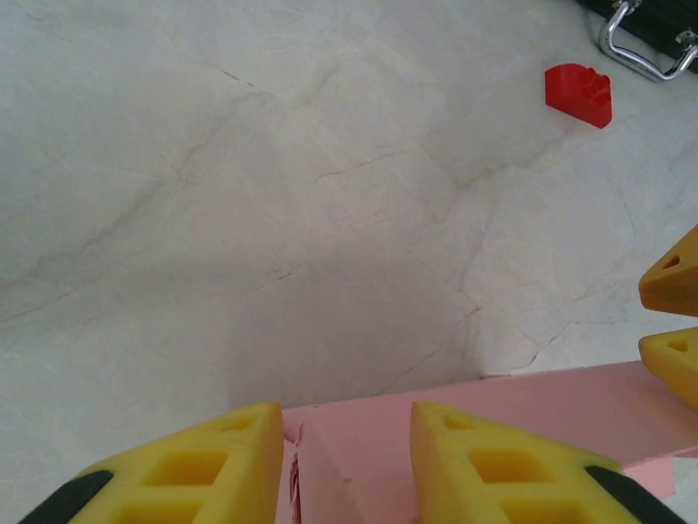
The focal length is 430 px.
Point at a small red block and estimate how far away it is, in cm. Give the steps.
Location: (578, 92)
Edge pixels: (546, 77), (611, 104)
Apparent span = sqrt((611 - 546)^2 + (104 - 77)^2) = 70 px
Physical span: about 5.7 cm
Distance = focal length * physical span / apparent span = 430 * 5.7 / 70 = 35.0 cm
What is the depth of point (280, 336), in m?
0.218
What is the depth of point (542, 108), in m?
0.336
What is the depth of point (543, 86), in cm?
34.3
